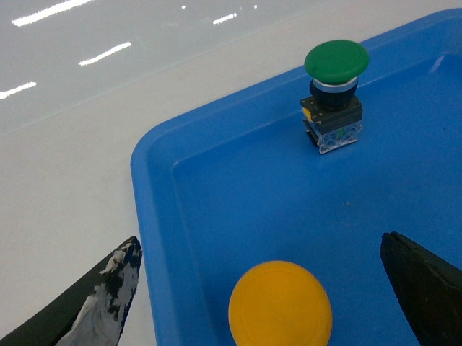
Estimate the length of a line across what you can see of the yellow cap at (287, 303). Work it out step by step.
Actual size ~ 3.7 cm
Opposite edges: (229, 303), (329, 303)
Size in the image = 329 - 229 = 100 px
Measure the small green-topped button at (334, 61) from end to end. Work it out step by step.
Actual size ~ 3.9 cm
Opposite edges: (304, 65), (368, 58)
Size in the image = sqrt((368 - 304)**2 + (65 - 58)**2) = 64 px
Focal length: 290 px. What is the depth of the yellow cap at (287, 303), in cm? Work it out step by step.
Depth = focal length * actual size / size in the image = 290 * 3.7 / 100 = 10.7 cm
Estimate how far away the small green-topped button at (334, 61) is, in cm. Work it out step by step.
Depth = focal length * actual size / size in the image = 290 * 3.9 / 64 = 17.7 cm
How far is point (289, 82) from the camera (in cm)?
25.1
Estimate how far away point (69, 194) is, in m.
0.27
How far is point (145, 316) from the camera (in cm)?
19.3
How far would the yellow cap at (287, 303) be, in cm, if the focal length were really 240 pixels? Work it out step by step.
Depth = focal length * actual size / size in the image = 240 * 3.7 / 100 = 8.9 cm
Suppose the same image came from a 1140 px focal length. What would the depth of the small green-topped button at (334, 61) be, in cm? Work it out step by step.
Depth = focal length * actual size / size in the image = 1140 * 3.9 / 64 = 69.5 cm
